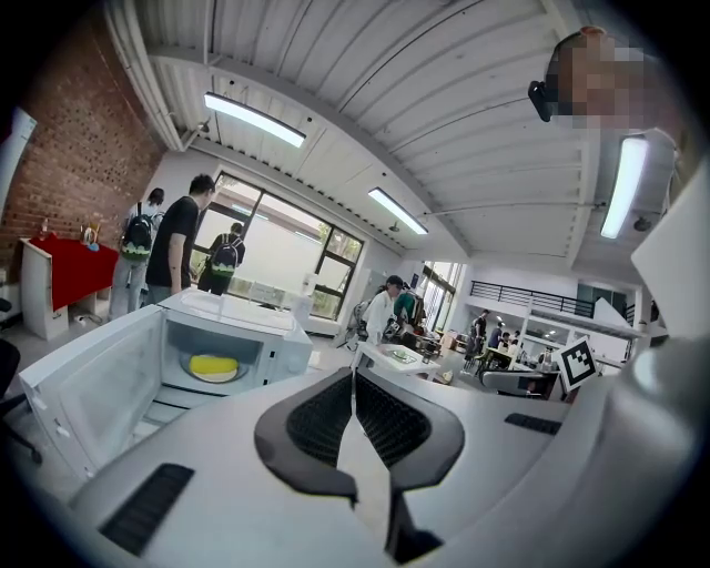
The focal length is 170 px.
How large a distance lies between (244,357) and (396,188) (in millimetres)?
2696

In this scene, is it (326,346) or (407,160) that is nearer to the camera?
(407,160)

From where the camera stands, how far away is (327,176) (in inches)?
101.60

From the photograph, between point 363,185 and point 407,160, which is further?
point 363,185

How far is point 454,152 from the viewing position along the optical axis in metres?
1.323

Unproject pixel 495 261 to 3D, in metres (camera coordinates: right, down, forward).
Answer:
(2.778, -0.470, 2.720)

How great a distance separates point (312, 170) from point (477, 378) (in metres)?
5.326

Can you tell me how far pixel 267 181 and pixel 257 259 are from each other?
1566 millimetres

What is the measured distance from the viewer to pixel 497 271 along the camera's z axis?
17.659 feet

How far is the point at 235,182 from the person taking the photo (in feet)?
8.708

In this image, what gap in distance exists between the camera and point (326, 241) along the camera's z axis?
3848 millimetres

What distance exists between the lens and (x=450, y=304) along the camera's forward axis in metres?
5.797

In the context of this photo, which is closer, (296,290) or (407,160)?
(407,160)

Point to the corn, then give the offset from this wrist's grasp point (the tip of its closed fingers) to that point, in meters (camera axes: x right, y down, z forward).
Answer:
(213, 365), offset (-0.453, 0.202, 0.299)

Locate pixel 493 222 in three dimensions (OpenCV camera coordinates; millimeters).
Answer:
(2136, -966, 2061)

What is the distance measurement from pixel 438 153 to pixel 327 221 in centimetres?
280.7

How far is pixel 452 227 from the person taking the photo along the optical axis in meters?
2.574

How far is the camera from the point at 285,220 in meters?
3.337
